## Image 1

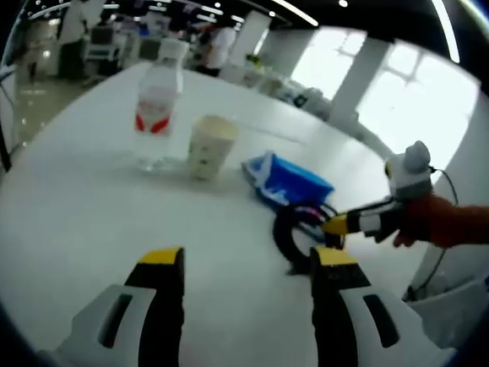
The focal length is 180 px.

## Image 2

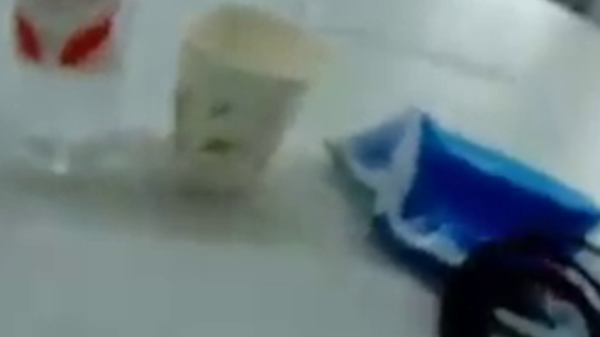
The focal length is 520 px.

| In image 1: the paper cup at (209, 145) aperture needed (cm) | 5 |
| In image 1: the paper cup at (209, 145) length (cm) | 10 |
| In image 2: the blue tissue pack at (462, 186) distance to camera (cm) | 29 |
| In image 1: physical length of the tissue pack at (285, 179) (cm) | 15 |
